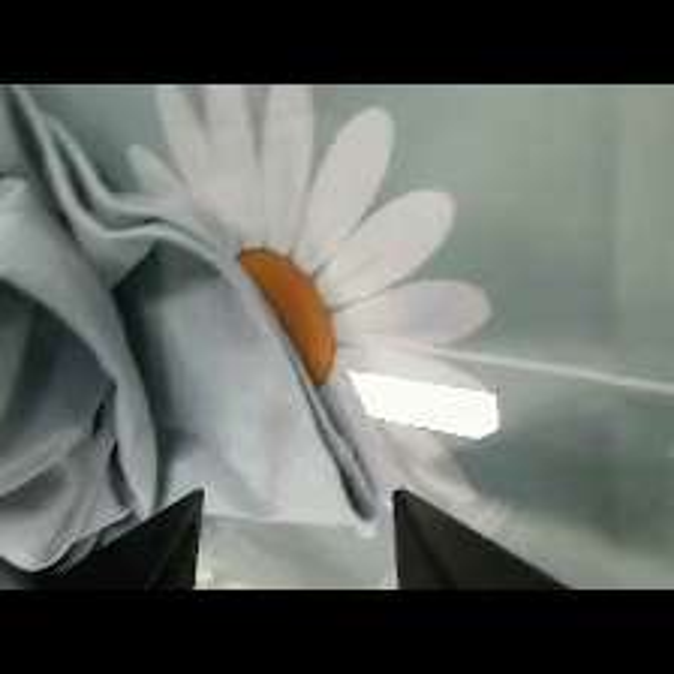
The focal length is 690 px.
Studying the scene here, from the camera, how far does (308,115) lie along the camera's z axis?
142 millimetres

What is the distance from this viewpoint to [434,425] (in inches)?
6.33

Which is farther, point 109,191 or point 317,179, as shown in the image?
point 109,191

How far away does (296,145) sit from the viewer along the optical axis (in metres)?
0.15

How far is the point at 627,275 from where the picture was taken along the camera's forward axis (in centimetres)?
11.3

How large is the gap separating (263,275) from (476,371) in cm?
6.0

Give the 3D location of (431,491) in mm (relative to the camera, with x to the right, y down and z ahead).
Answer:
(35, 29, 172)

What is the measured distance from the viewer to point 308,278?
0.542ft

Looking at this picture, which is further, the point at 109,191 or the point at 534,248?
the point at 109,191

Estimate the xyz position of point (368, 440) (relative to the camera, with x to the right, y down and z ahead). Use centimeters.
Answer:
(2.0, 1.7, 17.9)

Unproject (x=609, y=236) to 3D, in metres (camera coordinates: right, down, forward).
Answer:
(0.051, -0.022, 0.112)

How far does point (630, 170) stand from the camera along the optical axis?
4.14 inches

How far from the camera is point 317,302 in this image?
166 mm

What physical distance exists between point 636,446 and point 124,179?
149 mm

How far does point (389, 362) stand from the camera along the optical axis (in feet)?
0.53

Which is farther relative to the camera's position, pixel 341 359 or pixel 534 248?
pixel 341 359

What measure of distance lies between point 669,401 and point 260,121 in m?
0.10

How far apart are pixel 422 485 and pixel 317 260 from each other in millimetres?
62

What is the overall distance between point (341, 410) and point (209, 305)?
4.8 centimetres

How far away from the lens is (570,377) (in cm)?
13.0

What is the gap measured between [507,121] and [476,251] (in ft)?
0.08
